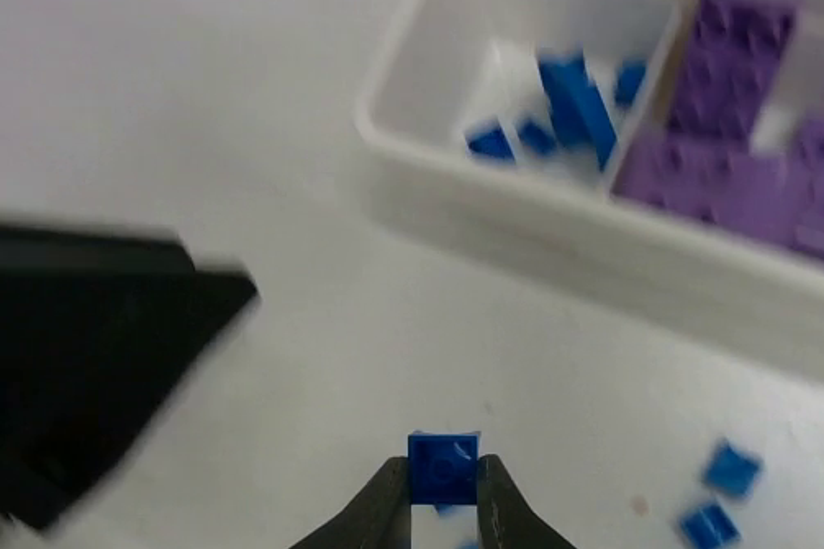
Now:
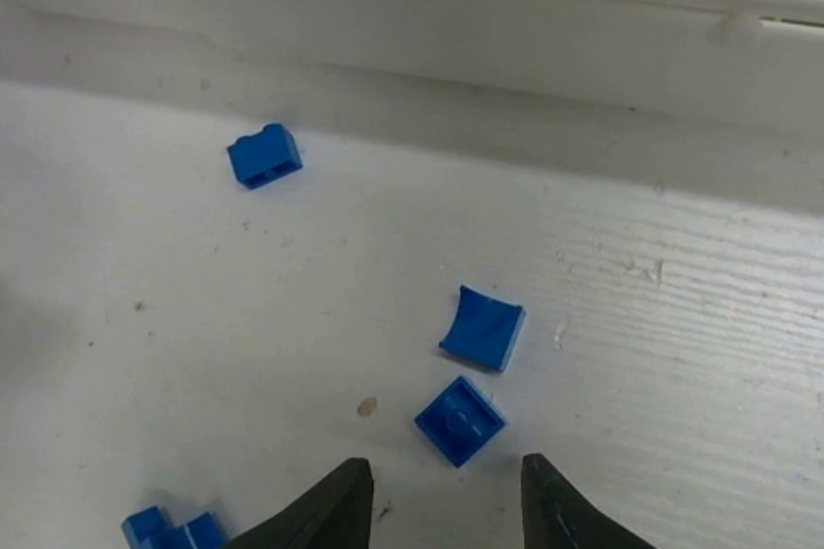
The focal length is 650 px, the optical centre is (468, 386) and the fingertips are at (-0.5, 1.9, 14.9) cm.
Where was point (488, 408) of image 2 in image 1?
[731, 525]
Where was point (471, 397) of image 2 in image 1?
[721, 517]
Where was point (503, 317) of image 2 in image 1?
[747, 466]
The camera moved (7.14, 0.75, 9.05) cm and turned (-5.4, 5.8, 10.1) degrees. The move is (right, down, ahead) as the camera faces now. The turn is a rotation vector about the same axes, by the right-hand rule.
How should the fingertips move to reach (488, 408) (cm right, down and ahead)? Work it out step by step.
In image 1: (731, 525)
Lens distortion: small
With the camera's turn undone = (731, 525) rotated by (5.4, -5.8, -10.1) degrees = (669, 418)
Shift in x = 669 - 488 = 181 px
Pixels from centre = 669 - 468 = 201 px
Depth = (focal length * move right - pixels from centre * move ahead) / shift = (650 * 7.14 - 201 * 9.05) / 181 = (4641 - 1819.05) / 181 = 2821.95 / 181 = 15.6 cm
Right of the camera = (x - centre x) * depth / focal length = (488 - 468) * 15.6 / 650 = 0.5 cm
Down from the camera = (y - centre y) * depth / focal length = (408 - 386) * 15.6 / 650 = 0.5 cm
Offset = (right, down, depth) - fingertips = (0.5, 0.5, 15.6) - (-0.5, 1.9, 14.9) = (1.0, -1.4, 0.7) cm
Between the fingers? no
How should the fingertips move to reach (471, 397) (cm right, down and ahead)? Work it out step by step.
In image 1: (721, 517)
Lens distortion: small
With the camera's turn undone = (721, 517) rotated by (5.4, -5.8, -10.1) degrees = (659, 413)
Shift in x = 659 - 471 = 188 px
Pixels from centre = 659 - 468 = 191 px
Depth = (focal length * move right - pixels from centre * move ahead) / shift = (650 * 7.14 - 191 * 9.05) / 188 = (4641 - 1728.55) / 188 = 2912.45 / 188 = 15.5 cm
Right of the camera = (x - centre x) * depth / focal length = (471 - 468) * 15.5 / 650 = 0.1 cm
Down from the camera = (y - centre y) * depth / focal length = (397 - 386) * 15.5 / 650 = 0.3 cm
Offset = (right, down, depth) - fingertips = (0.1, 0.3, 15.5) - (-0.5, 1.9, 14.9) = (0.6, -1.6, 0.6) cm
Between the fingers? no
